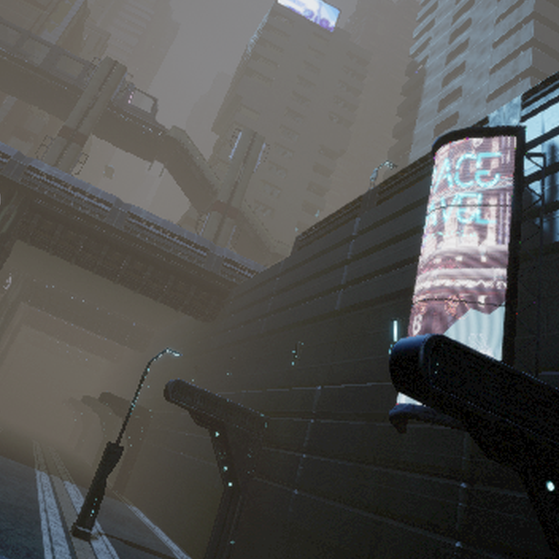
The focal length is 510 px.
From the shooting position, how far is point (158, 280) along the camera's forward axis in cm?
2833

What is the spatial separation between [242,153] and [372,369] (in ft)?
109

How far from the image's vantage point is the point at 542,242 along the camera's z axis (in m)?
10.5

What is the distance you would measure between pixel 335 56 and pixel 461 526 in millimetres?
72495

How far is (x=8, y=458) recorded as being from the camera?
2658 cm

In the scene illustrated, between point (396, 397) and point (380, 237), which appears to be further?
point (380, 237)

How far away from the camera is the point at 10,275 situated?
1681 inches

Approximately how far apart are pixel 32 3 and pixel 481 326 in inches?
2483

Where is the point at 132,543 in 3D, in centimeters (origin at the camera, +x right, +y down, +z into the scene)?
(-492, 842, 1776)

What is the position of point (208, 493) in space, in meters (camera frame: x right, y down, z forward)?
(-2.90, 8.00, 21.10)

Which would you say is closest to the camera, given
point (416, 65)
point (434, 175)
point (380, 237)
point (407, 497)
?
point (407, 497)

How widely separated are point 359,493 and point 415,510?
1.88 m

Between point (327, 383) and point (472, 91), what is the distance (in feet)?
117

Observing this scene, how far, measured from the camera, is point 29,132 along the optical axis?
2088 inches

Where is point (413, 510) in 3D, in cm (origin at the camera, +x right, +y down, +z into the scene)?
(244, 426, 1109)

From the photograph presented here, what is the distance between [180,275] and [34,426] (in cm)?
5994

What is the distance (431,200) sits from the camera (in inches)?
572

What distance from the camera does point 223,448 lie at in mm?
17596

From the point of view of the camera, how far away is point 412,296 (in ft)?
46.2

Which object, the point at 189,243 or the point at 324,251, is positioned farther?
the point at 189,243

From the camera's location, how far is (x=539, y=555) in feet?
28.5

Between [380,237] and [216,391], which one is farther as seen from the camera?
[216,391]

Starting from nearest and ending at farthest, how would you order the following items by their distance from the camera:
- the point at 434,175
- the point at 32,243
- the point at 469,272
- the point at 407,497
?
the point at 407,497
the point at 469,272
the point at 434,175
the point at 32,243
